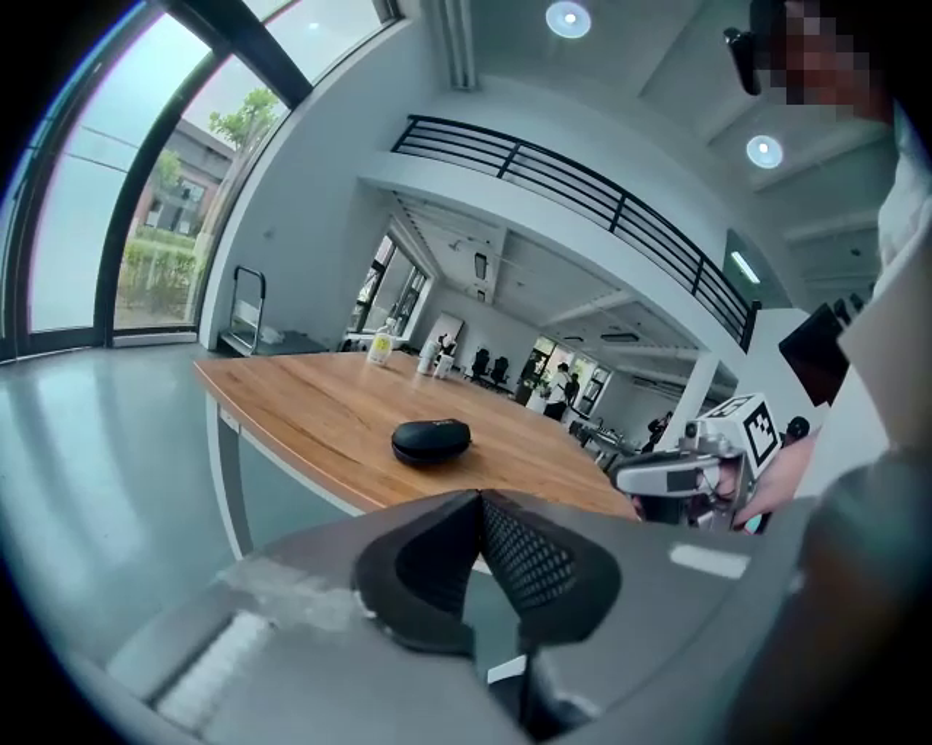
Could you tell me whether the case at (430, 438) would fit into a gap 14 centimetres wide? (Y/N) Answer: Y
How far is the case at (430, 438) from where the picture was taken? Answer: Its depth is about 32.2 centimetres.
